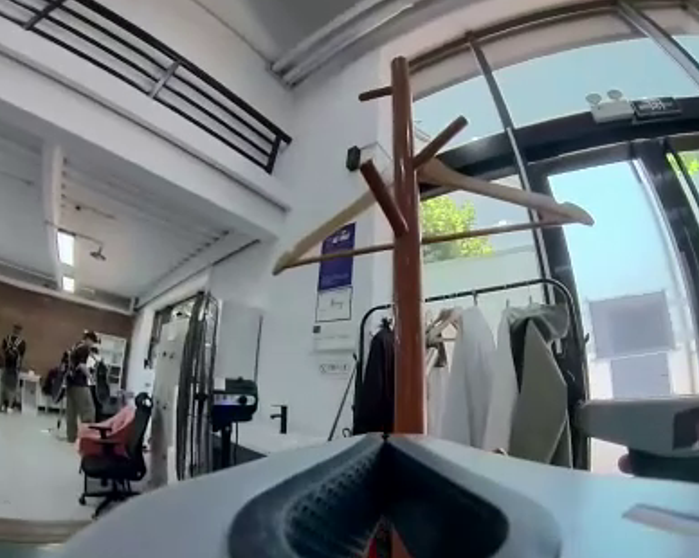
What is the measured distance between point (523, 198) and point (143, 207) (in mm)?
3230

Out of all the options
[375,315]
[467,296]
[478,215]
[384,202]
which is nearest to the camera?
[384,202]

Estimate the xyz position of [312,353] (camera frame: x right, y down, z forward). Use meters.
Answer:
(-0.245, 0.481, 1.719)

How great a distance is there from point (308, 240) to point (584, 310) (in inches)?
57.31

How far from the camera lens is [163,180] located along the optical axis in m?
1.727

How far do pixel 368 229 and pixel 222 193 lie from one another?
122.4 cm

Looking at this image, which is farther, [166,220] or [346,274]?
[166,220]

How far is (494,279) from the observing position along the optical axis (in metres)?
1.454

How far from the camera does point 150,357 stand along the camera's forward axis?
402.3 centimetres

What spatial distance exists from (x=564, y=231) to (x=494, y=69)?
175.7 centimetres

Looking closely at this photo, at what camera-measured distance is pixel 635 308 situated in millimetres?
926

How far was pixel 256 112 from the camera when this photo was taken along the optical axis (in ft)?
8.731

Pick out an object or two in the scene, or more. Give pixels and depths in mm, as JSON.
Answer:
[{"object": "rack", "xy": [404, 263], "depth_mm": 289}]

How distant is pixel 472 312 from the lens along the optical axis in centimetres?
101.0

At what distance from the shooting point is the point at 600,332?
39.64 inches

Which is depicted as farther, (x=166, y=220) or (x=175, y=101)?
(x=166, y=220)

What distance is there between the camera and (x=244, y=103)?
255.5 centimetres

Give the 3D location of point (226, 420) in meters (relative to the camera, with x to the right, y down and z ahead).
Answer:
(-0.453, 0.494, 0.867)
